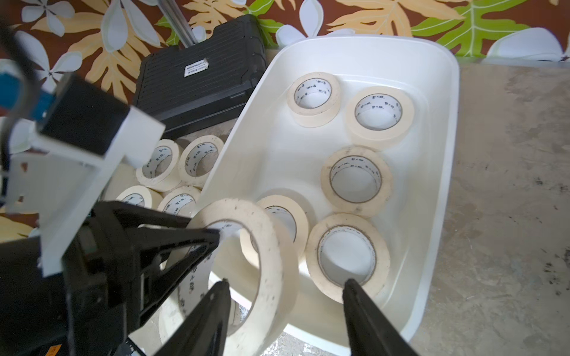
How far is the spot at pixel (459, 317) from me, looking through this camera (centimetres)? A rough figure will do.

26

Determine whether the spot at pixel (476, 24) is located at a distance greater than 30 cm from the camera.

yes

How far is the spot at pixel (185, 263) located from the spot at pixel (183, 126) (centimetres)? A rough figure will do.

40

